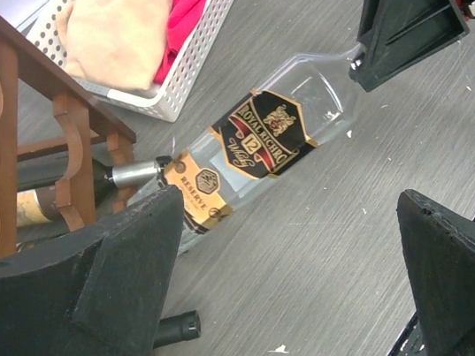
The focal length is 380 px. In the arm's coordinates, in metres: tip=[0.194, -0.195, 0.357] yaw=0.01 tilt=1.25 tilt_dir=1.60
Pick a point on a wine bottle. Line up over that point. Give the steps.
Wine bottle: pixel (296, 110)
Where the gripper would land: (305, 264)
Error right in the image: about -0.001 m
Error up in the image: about 0.089 m
Image right, in the arm's axes = (cos(yaw), sin(yaw)) = (cos(0.01), sin(0.01)) = (1.000, 0.010)
Image up, in the arm's axes = (-sin(yaw), cos(yaw)) = (-0.010, 1.000)
Move = error right * image right + error up * image up = -0.001 * (1.000, 0.010) + 0.089 * (-0.010, 1.000) = (-0.002, 0.089) m
New position = tip + move = (0.194, -0.195) + (-0.002, 0.089) = (0.192, -0.106) m
Length of the move = sqrt((-0.002)^2 + 0.089^2) = 0.089 m
Lined up already (within 0.02 m)? 0.089 >= 0.02, so no
